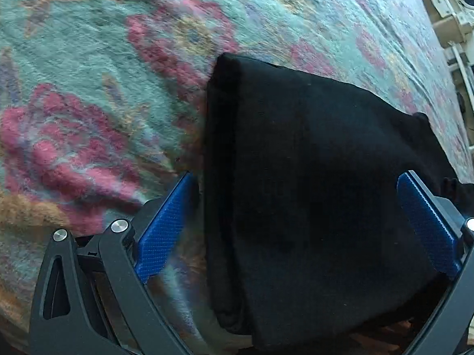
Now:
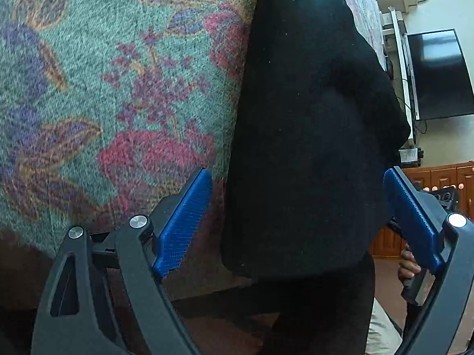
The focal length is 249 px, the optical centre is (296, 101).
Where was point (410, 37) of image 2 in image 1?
[473, 67]
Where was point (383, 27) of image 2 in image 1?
[447, 62]
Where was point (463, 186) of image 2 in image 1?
out of view
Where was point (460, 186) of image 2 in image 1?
out of view
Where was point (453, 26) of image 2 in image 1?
out of view
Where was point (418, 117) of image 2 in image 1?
out of view
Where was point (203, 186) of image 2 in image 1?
on the gripper
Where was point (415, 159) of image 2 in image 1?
out of view
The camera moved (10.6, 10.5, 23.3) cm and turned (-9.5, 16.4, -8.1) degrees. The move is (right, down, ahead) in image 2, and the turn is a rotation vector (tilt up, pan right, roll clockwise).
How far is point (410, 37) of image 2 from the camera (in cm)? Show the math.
Match in image 1: (473, 67)
Lens distortion: too large to triangulate
Depth by eye ≈ 208.3 cm
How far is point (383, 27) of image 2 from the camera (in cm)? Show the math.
Match in image 1: (447, 62)
Lens distortion: too large to triangulate
Depth by eye ≈ 219.9 cm
